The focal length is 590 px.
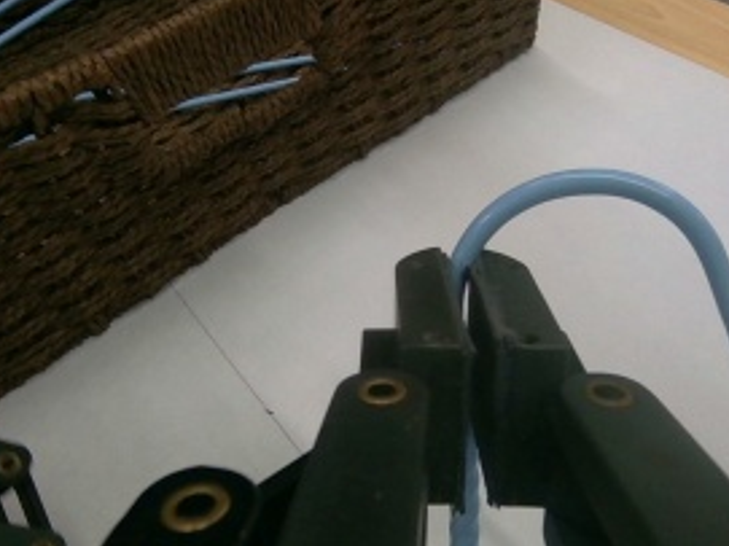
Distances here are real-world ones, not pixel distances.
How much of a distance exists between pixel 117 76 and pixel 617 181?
0.171m

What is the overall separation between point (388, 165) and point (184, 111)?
113mm

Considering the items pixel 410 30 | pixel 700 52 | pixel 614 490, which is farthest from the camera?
pixel 700 52

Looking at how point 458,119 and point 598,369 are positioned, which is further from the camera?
point 458,119

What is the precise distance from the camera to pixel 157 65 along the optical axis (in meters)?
0.206

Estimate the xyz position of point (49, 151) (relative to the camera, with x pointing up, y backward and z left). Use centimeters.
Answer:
(4.0, -20.1, 10.5)

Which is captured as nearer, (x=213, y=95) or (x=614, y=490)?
(x=614, y=490)

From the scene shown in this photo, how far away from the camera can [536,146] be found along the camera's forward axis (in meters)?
0.298

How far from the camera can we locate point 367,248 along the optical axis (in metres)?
0.276

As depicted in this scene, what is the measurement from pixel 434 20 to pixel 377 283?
0.133 meters

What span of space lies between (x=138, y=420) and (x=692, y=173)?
0.275 metres

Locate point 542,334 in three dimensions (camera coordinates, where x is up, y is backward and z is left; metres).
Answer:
(-0.008, -0.077, -0.024)

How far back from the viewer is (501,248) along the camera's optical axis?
0.867ft

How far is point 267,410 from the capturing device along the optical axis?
237 mm

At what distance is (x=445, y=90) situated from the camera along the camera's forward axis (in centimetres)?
31.5

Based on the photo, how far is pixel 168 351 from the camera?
260 millimetres

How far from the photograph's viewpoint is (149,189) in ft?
0.807

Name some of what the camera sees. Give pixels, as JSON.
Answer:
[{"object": "blue wire hanger", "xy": [655, 195]}]
